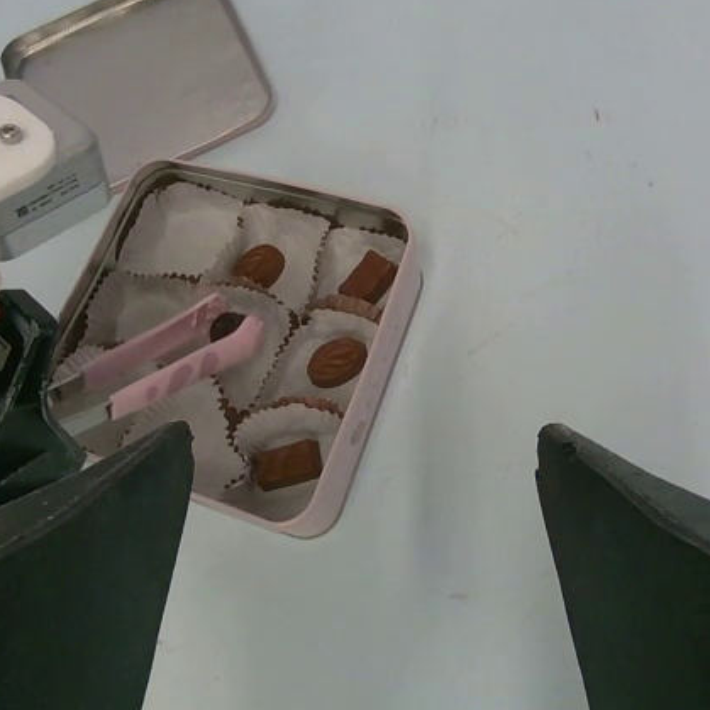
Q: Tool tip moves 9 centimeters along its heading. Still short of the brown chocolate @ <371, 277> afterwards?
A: Yep
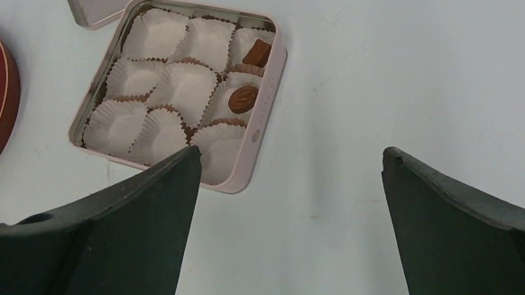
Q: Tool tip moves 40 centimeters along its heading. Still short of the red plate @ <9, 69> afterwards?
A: Nope
